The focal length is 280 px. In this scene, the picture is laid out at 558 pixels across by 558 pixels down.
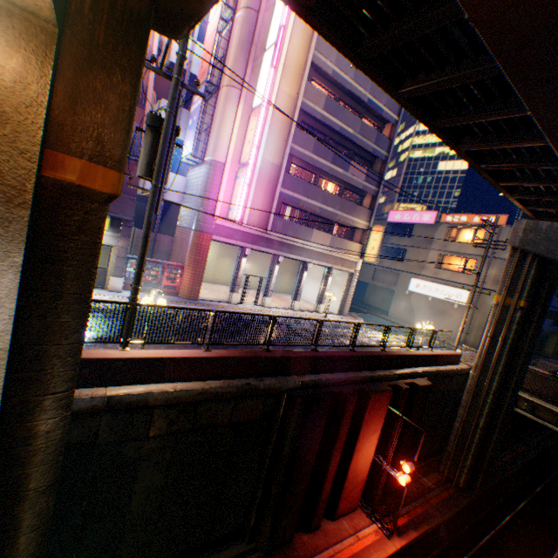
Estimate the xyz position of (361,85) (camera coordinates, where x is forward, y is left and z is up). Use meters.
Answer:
(21.77, -6.43, 15.13)

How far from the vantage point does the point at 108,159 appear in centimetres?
396

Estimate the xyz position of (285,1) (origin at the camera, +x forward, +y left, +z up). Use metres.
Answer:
(5.49, -0.13, 5.46)

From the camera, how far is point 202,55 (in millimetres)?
19094

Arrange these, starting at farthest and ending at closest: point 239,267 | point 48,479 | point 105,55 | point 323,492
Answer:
point 239,267, point 323,492, point 48,479, point 105,55

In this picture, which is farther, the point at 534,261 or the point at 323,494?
the point at 534,261

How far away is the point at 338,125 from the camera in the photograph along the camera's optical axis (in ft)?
70.4

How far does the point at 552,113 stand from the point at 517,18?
2.24 meters

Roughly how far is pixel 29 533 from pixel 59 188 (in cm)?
544

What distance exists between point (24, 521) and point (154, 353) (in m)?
3.75

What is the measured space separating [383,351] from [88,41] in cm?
1416

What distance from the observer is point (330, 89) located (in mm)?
21969

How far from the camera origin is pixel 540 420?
54.2ft

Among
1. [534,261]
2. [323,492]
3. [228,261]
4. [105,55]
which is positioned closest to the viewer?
[105,55]

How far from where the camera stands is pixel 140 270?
7.34 meters

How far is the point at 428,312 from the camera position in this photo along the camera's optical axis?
1183 inches

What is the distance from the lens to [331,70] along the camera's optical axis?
65.9 ft

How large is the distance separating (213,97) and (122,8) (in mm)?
17594

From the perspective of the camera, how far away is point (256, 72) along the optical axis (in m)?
17.5

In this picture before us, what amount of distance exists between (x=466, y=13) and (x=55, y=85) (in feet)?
16.6

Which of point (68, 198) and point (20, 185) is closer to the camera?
point (20, 185)

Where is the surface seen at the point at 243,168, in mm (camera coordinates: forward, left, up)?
(17188, 2175, 6794)

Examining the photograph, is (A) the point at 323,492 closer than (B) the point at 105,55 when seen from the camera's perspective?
No
